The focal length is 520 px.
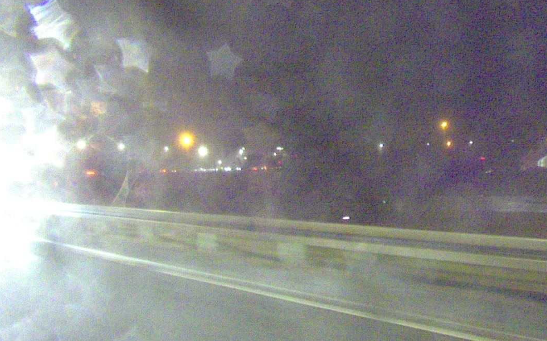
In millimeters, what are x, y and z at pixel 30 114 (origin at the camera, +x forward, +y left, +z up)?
(18921, 8751, 1994)

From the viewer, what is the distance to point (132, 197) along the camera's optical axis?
1823 centimetres

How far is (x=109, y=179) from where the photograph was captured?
2012 cm

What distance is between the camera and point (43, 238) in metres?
12.1

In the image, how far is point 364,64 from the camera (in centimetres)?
1455

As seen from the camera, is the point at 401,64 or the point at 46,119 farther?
the point at 46,119

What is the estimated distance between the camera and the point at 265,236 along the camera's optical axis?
7181 millimetres

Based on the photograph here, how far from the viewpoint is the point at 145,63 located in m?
11.0

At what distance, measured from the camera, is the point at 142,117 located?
35.5ft

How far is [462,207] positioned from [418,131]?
8.18ft

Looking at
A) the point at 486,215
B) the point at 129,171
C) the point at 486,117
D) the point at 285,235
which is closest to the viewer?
the point at 285,235

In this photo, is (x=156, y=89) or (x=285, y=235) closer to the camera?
(x=285, y=235)

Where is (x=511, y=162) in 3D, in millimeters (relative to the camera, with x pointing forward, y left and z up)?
(11405, -5316, 164)

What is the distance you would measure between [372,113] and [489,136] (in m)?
3.95

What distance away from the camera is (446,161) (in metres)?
10.8

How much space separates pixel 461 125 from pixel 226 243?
725cm

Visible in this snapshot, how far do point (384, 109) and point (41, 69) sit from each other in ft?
38.3

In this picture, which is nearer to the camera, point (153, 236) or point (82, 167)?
point (153, 236)

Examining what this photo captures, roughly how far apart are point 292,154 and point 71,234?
11.1m

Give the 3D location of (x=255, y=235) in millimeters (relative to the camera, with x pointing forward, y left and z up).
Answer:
(7356, 247, -896)

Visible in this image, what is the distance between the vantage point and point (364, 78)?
1449 cm

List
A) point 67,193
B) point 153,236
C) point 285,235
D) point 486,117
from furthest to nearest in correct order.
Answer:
point 67,193 → point 486,117 → point 153,236 → point 285,235

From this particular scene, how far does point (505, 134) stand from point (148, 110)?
25.2 ft
